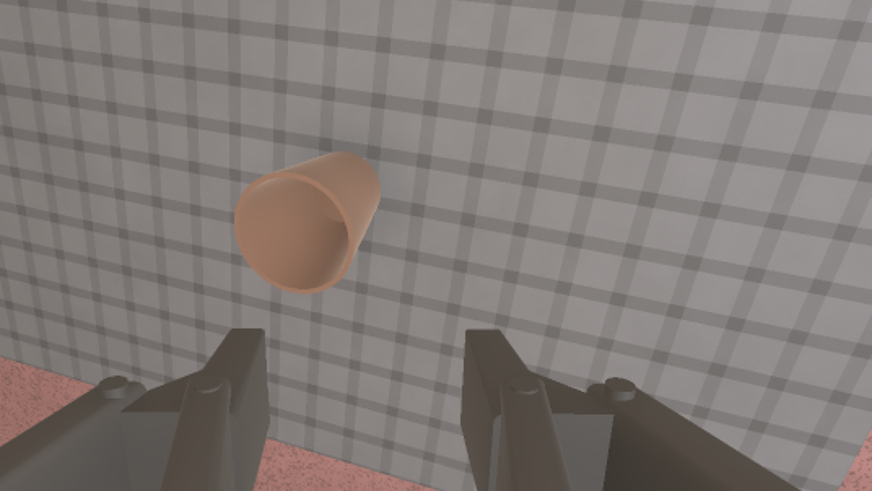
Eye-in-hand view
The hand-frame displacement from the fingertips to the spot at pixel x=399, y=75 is 20 mm right, 42 mm up and 289 mm forward.
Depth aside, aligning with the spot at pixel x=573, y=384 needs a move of 140 mm right and 155 mm down.
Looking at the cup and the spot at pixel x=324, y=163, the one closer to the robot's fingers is the spot at pixel x=324, y=163.
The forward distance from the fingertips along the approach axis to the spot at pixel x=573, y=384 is 269 mm.
